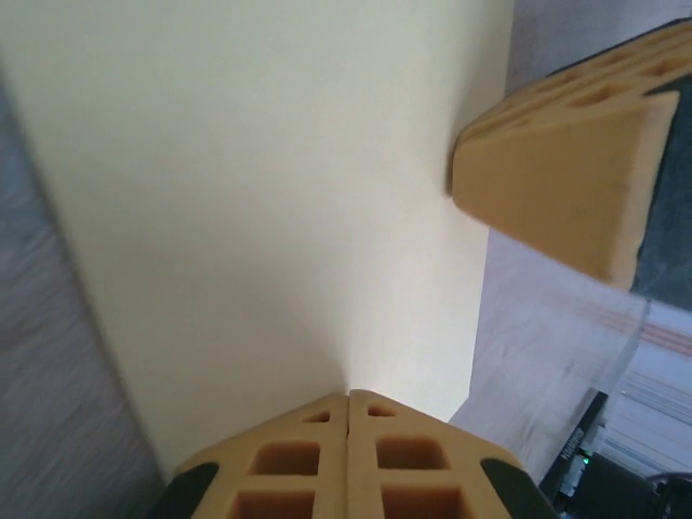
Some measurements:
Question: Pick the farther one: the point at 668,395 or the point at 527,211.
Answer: The point at 668,395.

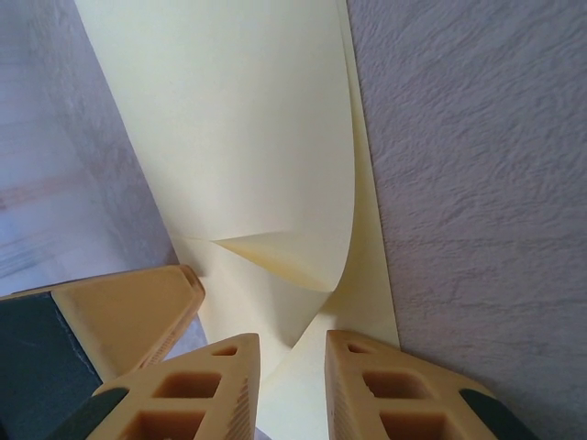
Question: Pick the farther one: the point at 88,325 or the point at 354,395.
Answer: The point at 88,325.

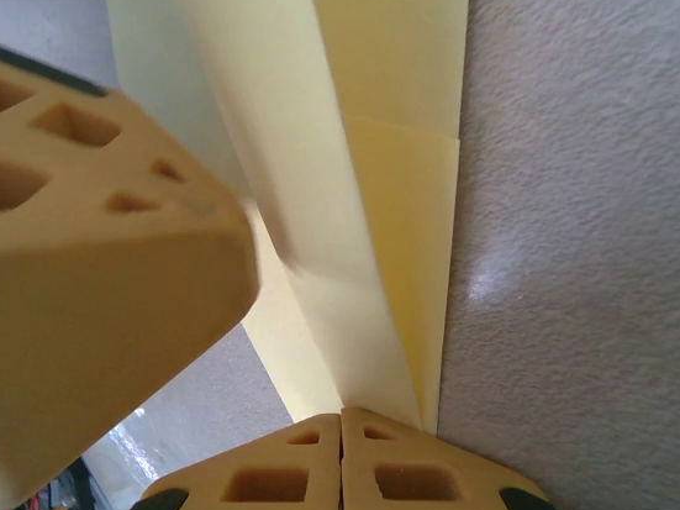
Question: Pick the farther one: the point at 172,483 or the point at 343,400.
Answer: The point at 343,400.

